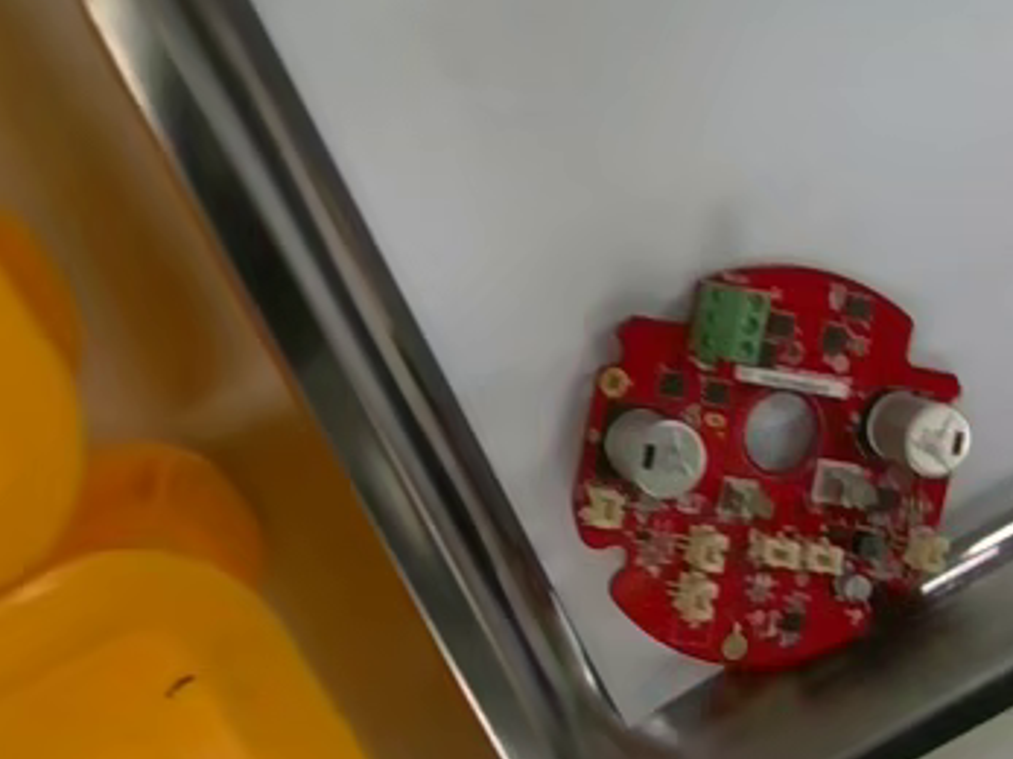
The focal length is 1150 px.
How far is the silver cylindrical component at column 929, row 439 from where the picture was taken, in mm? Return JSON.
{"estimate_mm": 243}
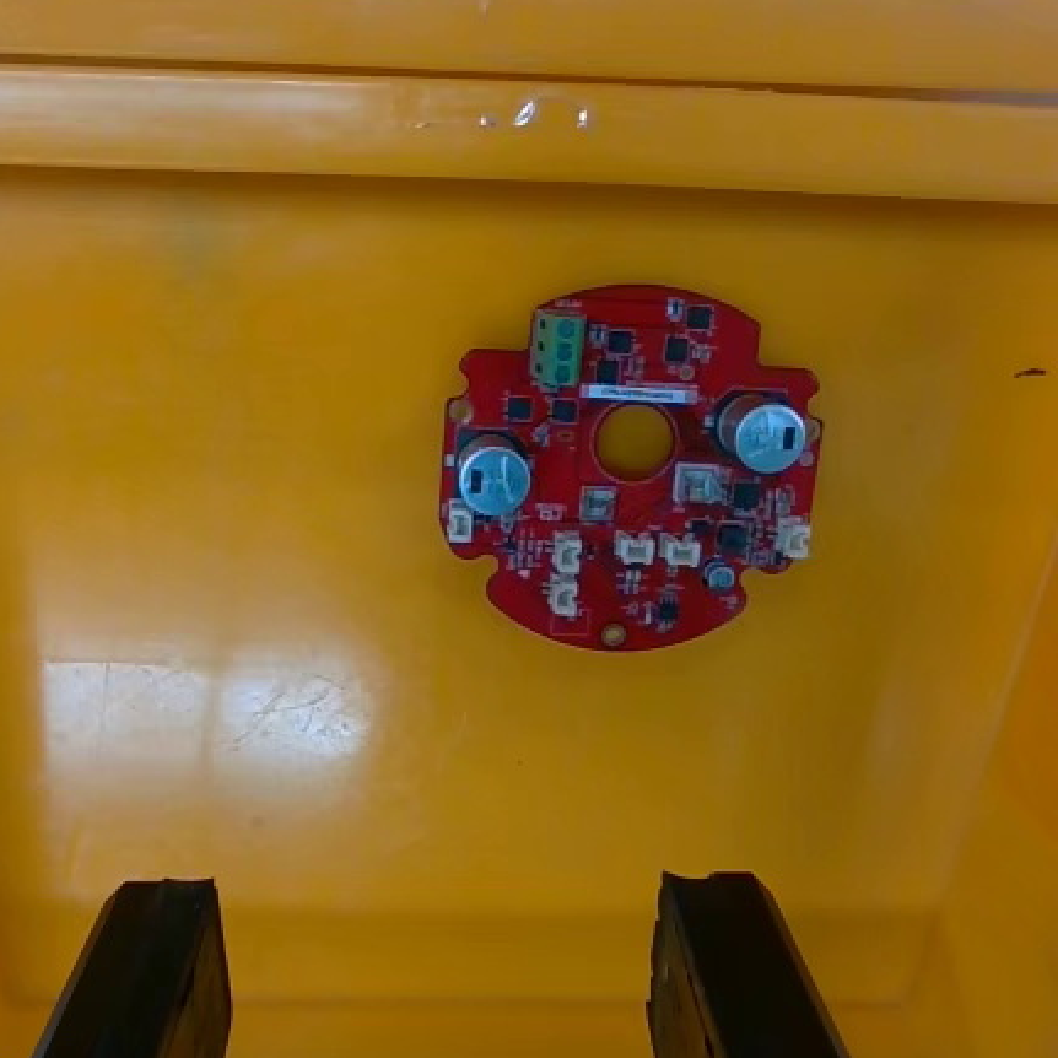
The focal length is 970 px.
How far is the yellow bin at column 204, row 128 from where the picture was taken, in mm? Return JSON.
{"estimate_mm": 150}
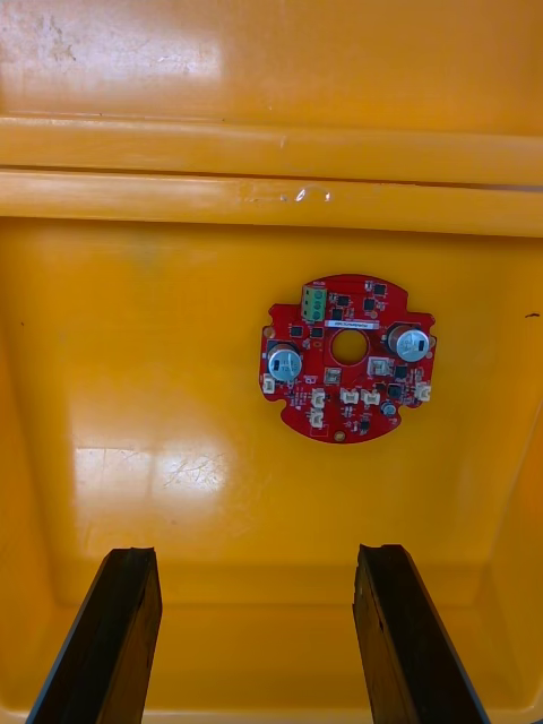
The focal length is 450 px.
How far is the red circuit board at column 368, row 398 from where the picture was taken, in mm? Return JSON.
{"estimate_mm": 235}
